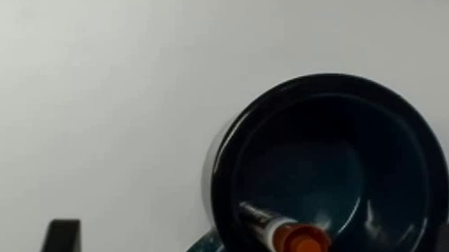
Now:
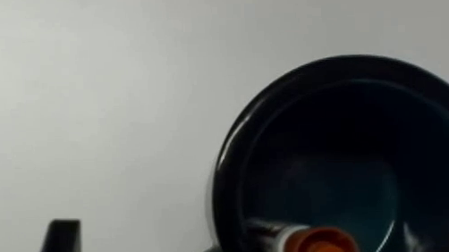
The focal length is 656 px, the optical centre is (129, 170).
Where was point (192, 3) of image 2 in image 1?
[173, 20]
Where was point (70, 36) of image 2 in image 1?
[69, 59]
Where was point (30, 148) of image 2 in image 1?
[46, 161]
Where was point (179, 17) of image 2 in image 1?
[163, 34]
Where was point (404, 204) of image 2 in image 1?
[368, 180]
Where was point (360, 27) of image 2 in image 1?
[319, 28]
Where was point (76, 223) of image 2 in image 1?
on the gripper
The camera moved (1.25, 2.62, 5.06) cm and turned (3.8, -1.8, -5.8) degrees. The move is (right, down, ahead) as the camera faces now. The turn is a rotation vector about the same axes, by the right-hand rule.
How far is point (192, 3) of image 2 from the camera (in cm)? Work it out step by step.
Same point in image 1: (173, 20)
Lens distortion: small
Corrected for the turn = (173, 20) rotated by (-3.8, 1.8, 5.8) degrees = (206, 71)
Disparity in y = 71 - 3 = 68 px
Pixels from centre = 71 - 170 = -99 px
Depth = (focal length · move down - pixels from centre · move ahead) / disparity = (656 · 2.62 - (-99) · 5.06) / 68 = (1718.72 - (-500.94)) / 68 = 2219.66 / 68 = 32.6 cm
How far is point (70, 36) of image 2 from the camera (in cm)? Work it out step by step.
Same point in image 1: (69, 59)
Lens distortion: small
Corrected for the turn = (69, 59) rotated by (-3.8, 1.8, 5.8) degrees = (99, 99)
Disparity in y = 99 - 36 = 63 px
Pixels from centre = 99 - 170 = -71 px
Depth = (focal length · move down - pixels from centre · move ahead) / disparity = (656 · 2.62 - (-71) · 5.06) / 63 = (1718.72 - (-359.26)) / 63 = 2077.98 / 63 = 33.0 cm
